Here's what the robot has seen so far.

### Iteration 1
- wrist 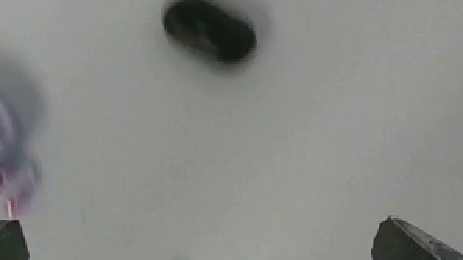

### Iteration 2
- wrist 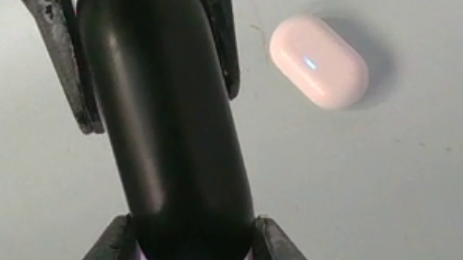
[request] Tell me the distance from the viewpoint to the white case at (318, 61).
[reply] 39.8cm
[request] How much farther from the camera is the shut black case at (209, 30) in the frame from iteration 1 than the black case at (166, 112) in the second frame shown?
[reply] 32.3cm
